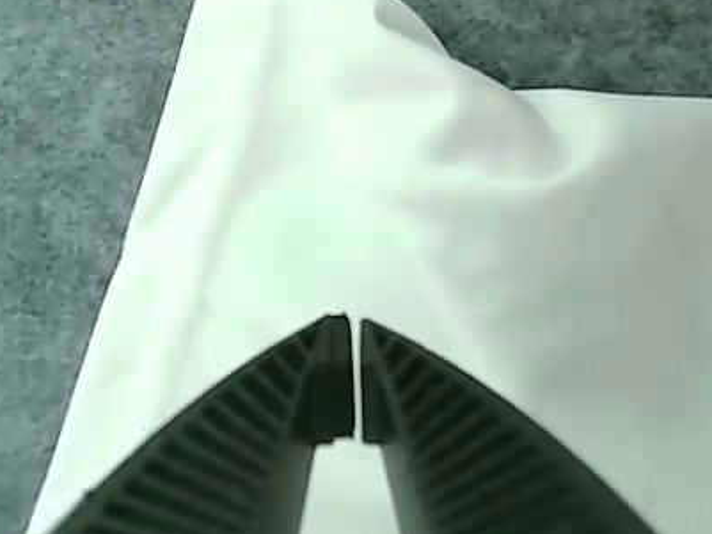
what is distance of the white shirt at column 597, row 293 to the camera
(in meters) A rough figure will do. about 0.17 m
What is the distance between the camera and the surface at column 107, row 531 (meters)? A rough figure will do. about 0.09 m
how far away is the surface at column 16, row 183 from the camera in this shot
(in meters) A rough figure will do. about 0.18 m
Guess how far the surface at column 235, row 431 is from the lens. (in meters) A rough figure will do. about 0.10 m
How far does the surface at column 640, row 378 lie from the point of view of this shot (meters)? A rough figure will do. about 0.18 m
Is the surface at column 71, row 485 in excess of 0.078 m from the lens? yes
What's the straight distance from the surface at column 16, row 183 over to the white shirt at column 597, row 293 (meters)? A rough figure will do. about 0.13 m
